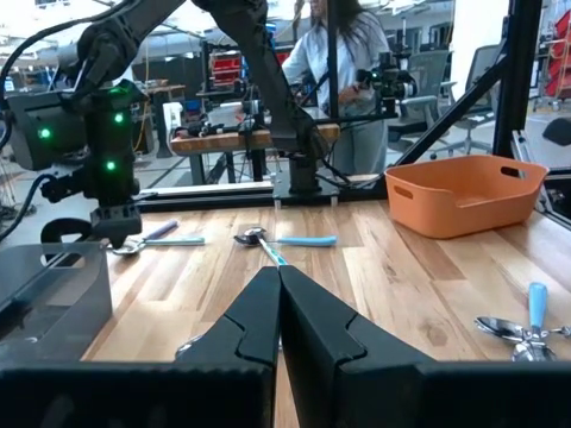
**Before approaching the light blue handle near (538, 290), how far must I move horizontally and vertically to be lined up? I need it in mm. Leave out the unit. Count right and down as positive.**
287, 148

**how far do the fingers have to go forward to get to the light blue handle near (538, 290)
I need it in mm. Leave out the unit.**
245

